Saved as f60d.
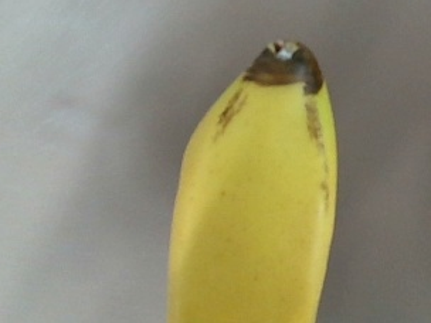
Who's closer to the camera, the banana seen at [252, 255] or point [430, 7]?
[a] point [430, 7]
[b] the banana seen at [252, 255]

b

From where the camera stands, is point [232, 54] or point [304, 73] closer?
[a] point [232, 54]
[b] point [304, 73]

b

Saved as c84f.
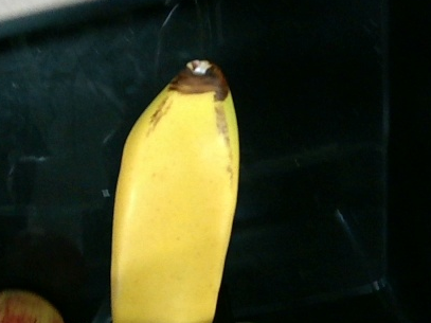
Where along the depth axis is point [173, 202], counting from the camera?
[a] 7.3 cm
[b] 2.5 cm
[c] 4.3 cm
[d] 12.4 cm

d

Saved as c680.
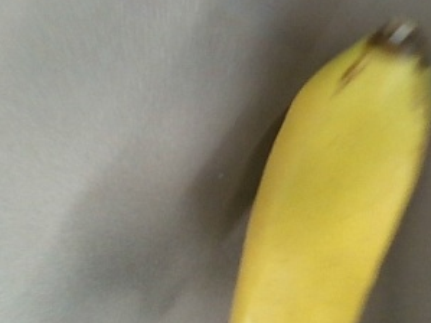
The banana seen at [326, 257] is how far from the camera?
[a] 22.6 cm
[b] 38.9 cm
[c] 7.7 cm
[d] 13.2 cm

d

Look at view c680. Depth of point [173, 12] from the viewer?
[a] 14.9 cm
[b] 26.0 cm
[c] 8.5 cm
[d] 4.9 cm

a

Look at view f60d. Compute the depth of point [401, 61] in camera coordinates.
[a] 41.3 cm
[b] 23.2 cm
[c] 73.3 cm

b

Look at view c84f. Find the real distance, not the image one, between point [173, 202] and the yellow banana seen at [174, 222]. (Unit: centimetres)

0.6 cm.

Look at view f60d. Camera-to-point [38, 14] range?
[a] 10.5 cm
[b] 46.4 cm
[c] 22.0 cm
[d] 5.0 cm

c

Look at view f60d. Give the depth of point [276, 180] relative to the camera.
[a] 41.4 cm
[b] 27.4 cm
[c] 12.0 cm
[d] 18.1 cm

c

